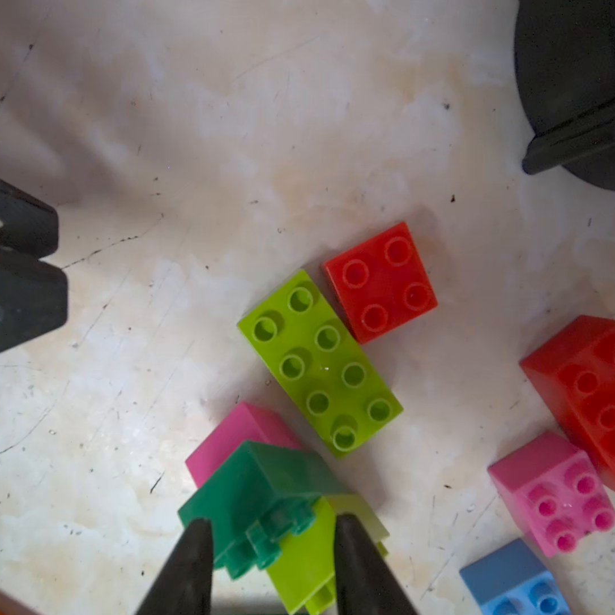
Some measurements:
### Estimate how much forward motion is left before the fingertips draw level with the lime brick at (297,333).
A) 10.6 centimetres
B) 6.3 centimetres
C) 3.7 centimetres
B

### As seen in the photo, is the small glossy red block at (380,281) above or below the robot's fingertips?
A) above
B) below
A

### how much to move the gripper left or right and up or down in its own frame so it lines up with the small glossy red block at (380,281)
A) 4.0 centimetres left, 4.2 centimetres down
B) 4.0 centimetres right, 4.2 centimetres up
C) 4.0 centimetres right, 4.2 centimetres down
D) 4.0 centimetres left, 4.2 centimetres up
B

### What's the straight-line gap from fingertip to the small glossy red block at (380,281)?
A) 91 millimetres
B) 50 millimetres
A

